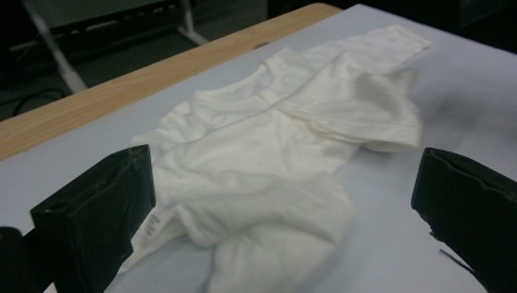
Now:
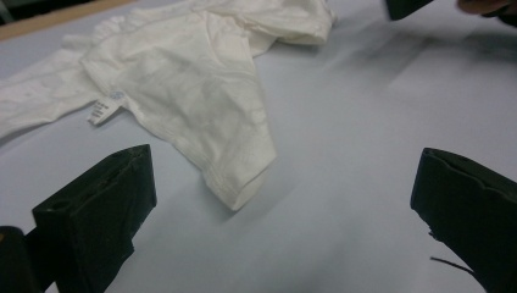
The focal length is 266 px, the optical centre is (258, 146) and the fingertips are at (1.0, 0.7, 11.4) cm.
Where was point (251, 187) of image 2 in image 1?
out of view
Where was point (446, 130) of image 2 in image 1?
out of view
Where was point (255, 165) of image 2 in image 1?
out of view
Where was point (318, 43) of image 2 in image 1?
[407, 150]
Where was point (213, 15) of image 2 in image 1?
[285, 116]
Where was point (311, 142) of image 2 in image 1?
out of view
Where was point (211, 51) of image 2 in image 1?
[280, 163]
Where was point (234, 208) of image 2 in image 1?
out of view
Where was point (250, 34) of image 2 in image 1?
[325, 143]
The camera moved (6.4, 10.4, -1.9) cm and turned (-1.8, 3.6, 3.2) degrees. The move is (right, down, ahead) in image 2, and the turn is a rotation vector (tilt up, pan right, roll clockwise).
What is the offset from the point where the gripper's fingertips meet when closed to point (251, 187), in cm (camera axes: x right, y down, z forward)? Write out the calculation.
Same point in image 1: out of view, so can't triangulate
Depth by eye ≈ 16.5 cm
Right of the camera = (x - centre x) * depth / focal length = (251 - 258) * 16.5 / 266 = -0.4 cm
Down from the camera = (y - centre y) * depth / focal length = (187 - 146) * 16.5 / 266 = 2.5 cm
From the fingertips = (right, down, depth) - fingertips = (-0.4, 2.5, 16.5) - (1.0, 0.7, 11.4) = (-1.4, 1.8, 5.1) cm
Is that point where the fingertips would close? no
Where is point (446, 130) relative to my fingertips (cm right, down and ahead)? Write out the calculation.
Same point in image 1: out of view, so can't triangulate
Depth by eye ≈ 21.4 cm
Right of the camera ≈ 15.3 cm
Down from the camera ≈ -1.4 cm
From the fingertips = (right, down, depth) - fingertips = (15.3, -1.4, 21.4) - (1.0, 0.7, 11.4) = (14.3, -2.1, 10.0) cm
Is that point where the fingertips would close? no
